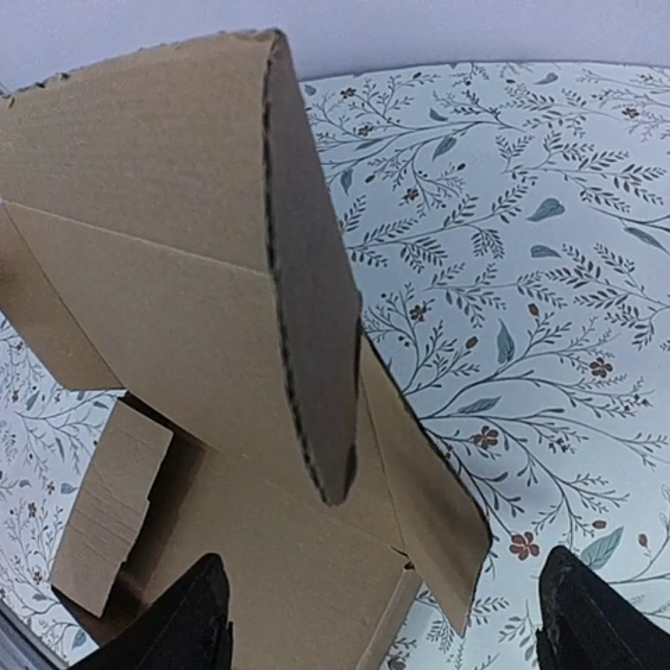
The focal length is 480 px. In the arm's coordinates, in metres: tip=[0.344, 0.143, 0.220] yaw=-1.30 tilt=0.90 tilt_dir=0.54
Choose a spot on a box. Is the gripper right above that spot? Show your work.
Box: pixel (159, 250)
Going straight down, the gripper lands at: (487, 545)
Gap right in the image ≈ -0.064 m
Gap up in the image ≈ 0.088 m
Image right, in the arm's axes = (cos(yaw), sin(yaw)) = (cos(-1.30), sin(-1.30)) = (0.267, -0.964)
Image up, in the arm's axes = (-sin(yaw), cos(yaw)) = (0.964, 0.267)
Move = gap right × image right + gap up × image up = -0.064 × (0.267, -0.964) + 0.088 × (0.964, 0.267) = (0.068, 0.085) m
Target = tip + move = (0.344, 0.143) + (0.068, 0.085) = (0.412, 0.228) m
Length of the move = √(0.068² + 0.085²) = 0.109 m
Lined up (within 0.02 m)? 0.109 ≥ 0.02, so no
